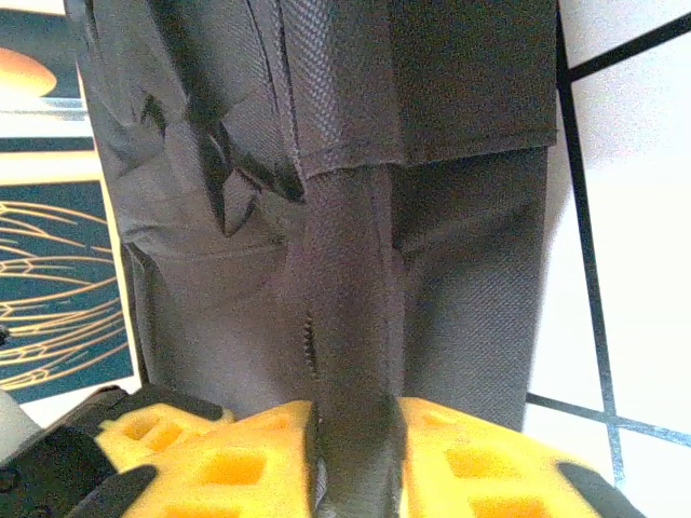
The difference in camera distance, point (46, 160) minus point (343, 244), is 53.6 cm.
The difference in camera distance, point (84, 111) minus point (597, 75), is 50.8 cm.
The difference in camera distance, point (545, 267) minus point (441, 422), is 5.9 cm.
As far as I can tell, point (354, 213) is 8.1 cm from the camera.
